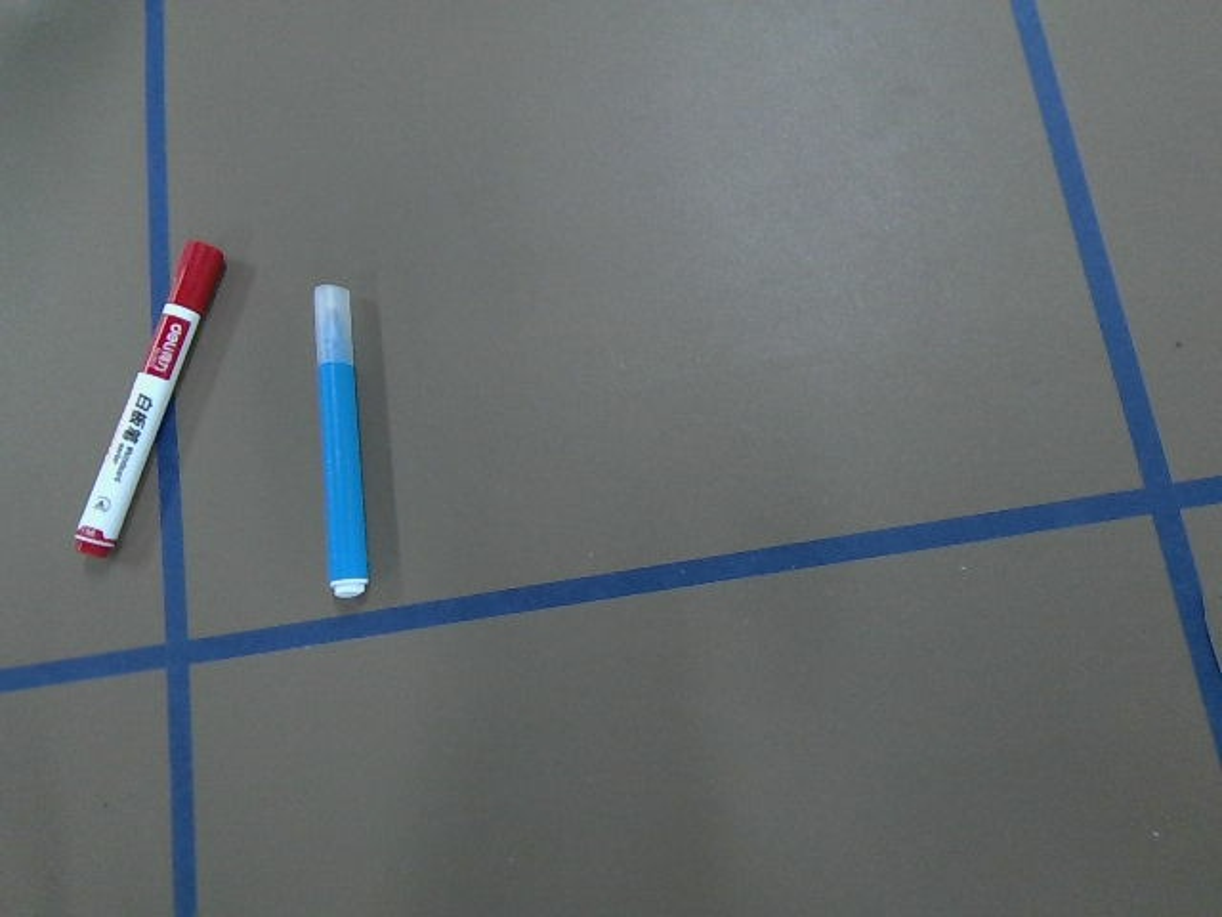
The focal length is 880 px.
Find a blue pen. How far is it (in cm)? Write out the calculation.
Pixel: (333, 314)
Endpoints: (331, 284), (350, 597)
Span in pixels = sqrt((350 - 331)^2 + (597 - 284)^2) = 314 px
Actual span: about 13.5 cm
Depth = focal length * actual span / span in pixels = 880 * 13.5 / 314 = 37.8 cm
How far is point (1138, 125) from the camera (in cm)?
35.7
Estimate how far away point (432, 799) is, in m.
0.342
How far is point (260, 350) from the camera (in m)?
0.392
